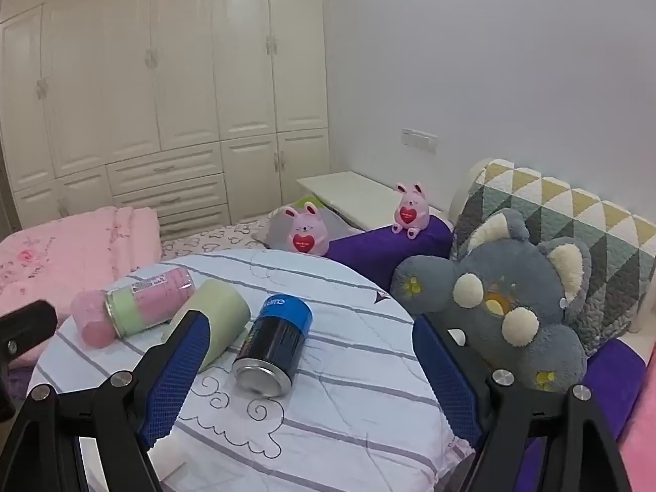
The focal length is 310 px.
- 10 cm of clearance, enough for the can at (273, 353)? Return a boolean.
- True
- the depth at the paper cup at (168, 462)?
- 21.6 cm
